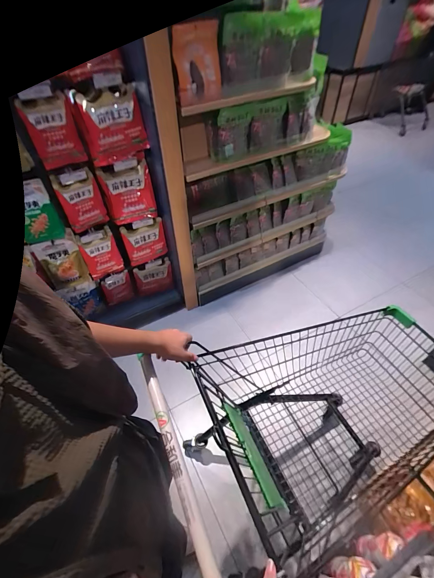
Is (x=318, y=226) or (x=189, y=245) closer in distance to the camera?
(x=189, y=245)

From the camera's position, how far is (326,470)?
94.4 centimetres

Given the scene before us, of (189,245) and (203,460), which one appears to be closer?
(203,460)

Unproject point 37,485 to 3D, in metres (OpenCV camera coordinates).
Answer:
(-0.135, 0.148, 0.213)

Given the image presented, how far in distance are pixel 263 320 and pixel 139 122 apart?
1.40 meters

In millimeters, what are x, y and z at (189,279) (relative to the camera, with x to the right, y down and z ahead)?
(-183, -65, 1871)

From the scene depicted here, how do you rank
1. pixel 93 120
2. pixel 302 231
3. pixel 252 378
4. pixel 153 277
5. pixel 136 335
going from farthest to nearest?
1. pixel 302 231
2. pixel 153 277
3. pixel 93 120
4. pixel 252 378
5. pixel 136 335

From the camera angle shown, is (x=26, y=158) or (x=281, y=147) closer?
(x=26, y=158)

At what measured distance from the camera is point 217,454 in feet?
4.51

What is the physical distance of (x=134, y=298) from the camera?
189.6cm

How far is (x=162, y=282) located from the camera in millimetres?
1905

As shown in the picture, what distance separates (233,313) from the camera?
80.28 inches

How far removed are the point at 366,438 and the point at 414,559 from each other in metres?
0.33

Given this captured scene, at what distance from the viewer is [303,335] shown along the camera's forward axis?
912 millimetres

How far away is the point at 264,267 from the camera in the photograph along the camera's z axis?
2164mm

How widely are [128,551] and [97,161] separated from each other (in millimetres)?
1381

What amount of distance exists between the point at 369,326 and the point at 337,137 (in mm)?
1361

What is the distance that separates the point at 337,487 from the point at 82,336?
98.1cm

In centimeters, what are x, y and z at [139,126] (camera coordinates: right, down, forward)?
(-36.1, -75.6, 131.3)

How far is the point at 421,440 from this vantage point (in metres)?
0.94

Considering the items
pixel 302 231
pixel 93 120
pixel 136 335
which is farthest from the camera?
pixel 302 231

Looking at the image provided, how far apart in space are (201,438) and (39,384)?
3.823ft

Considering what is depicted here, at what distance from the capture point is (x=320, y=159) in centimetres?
180.4
